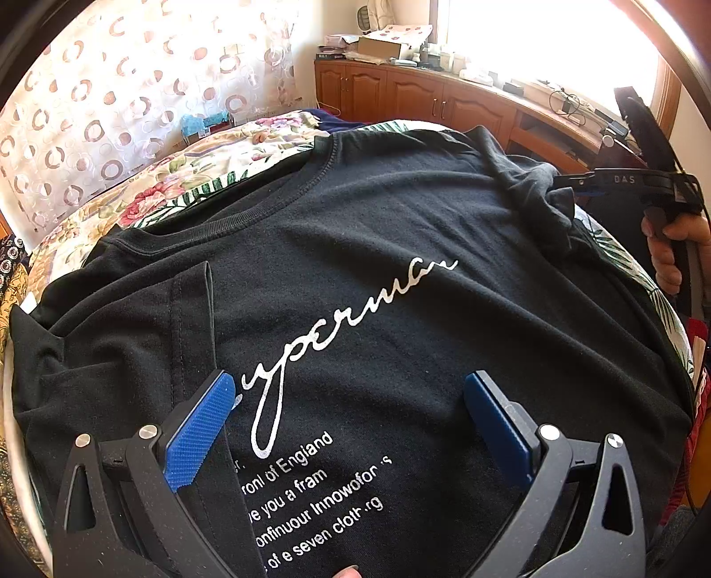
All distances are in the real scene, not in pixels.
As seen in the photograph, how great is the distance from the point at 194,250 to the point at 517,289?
199 millimetres

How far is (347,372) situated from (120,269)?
0.17 meters

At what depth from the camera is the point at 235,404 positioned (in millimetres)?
104

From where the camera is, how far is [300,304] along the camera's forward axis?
135 millimetres

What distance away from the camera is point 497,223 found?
17.3cm

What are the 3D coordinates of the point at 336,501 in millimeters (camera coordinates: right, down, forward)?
(-4, 76, 82)

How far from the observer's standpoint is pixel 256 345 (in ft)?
0.40

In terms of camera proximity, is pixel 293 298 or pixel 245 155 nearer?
pixel 293 298

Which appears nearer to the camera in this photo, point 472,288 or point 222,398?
point 222,398

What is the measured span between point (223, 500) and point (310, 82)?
218.2 centimetres

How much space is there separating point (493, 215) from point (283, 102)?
1.94 m

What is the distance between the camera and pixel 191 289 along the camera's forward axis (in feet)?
0.44

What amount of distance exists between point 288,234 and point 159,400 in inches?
4.69

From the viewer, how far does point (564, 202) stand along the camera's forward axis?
0.17 metres

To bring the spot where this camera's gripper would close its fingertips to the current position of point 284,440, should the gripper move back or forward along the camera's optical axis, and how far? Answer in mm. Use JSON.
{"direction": "back", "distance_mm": 34}

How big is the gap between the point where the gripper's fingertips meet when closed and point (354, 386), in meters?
0.02

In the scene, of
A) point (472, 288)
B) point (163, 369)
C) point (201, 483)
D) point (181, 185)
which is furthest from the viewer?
point (181, 185)

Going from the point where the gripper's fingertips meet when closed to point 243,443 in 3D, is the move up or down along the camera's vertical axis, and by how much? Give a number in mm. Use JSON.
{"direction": "down", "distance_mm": 24}

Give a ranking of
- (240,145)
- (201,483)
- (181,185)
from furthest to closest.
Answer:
(240,145) → (181,185) → (201,483)

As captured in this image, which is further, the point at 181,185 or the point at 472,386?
the point at 181,185

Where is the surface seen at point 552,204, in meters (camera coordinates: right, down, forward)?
(0.172, -0.078, 0.174)

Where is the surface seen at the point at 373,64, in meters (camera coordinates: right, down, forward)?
(0.146, -1.331, 1.141)

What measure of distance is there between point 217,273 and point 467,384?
140 millimetres

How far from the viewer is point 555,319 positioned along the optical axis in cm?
12.7

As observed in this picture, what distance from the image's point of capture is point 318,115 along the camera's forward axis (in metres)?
1.07

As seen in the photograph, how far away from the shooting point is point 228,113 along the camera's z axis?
4.379 feet

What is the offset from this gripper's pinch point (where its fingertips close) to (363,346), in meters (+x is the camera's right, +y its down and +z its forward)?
(0.007, -0.013, -0.008)
